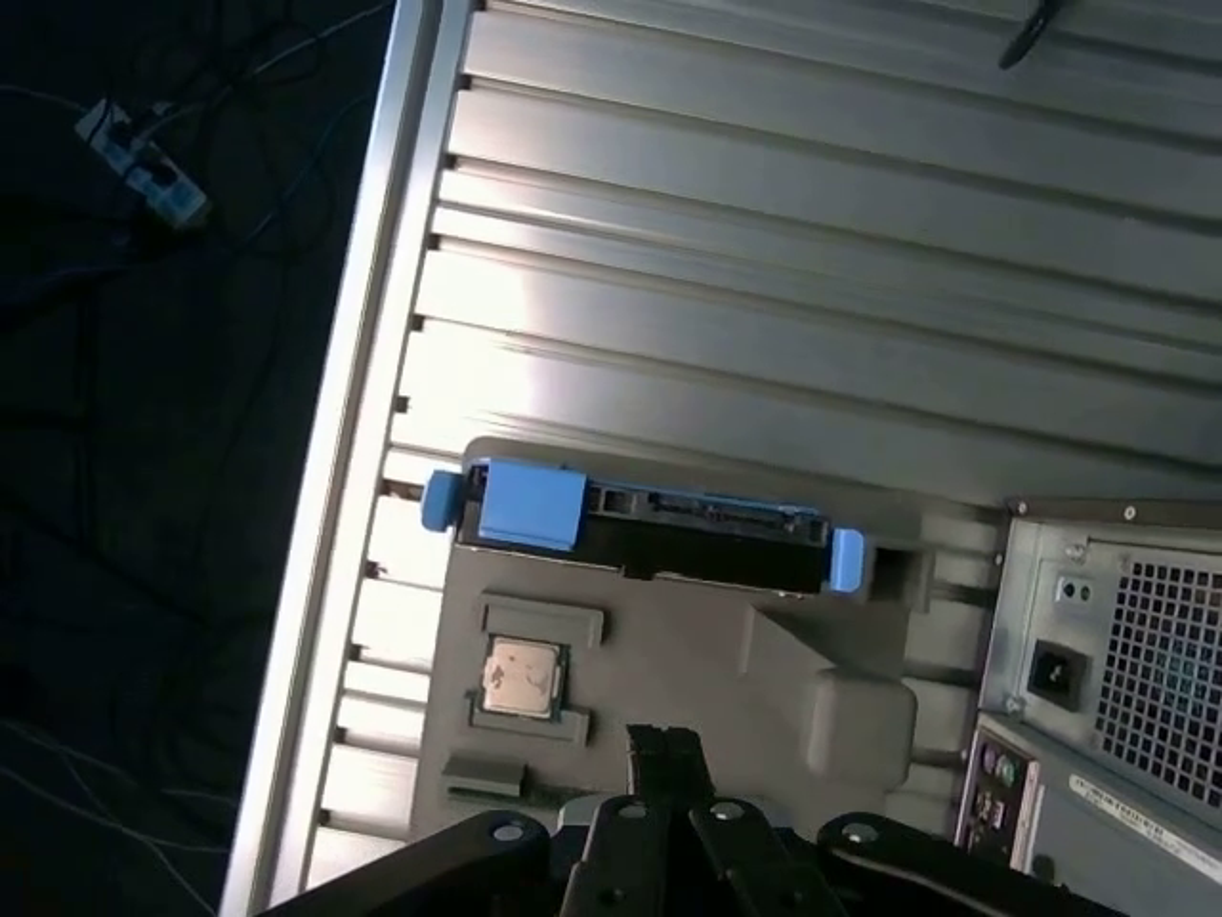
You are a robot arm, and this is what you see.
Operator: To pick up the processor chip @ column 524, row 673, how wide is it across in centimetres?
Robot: 3.5
